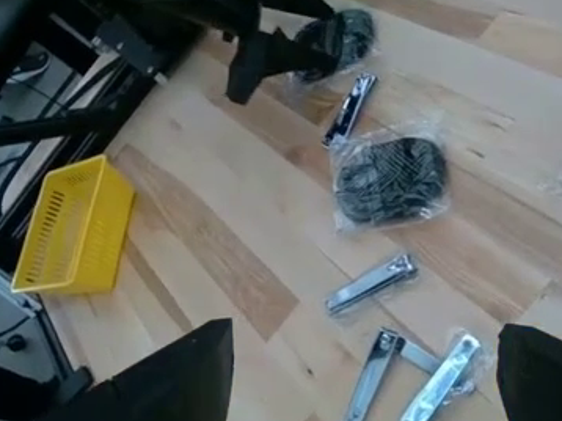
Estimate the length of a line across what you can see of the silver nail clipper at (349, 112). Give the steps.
Actual size: about 7.6 cm
Opposite edges: (332, 145), (369, 75)
Apparent size = sqrt((369 - 332)^2 + (145 - 75)^2) = 79 px
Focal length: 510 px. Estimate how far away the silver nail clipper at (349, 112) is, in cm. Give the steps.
Depth = focal length * actual size / apparent size = 510 * 7.6 / 79 = 49.1 cm
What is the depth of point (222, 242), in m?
0.50
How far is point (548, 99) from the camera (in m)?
0.38
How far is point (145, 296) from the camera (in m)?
0.53
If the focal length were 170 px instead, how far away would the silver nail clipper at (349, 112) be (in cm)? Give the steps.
Depth = focal length * actual size / apparent size = 170 * 7.6 / 79 = 16.4 cm
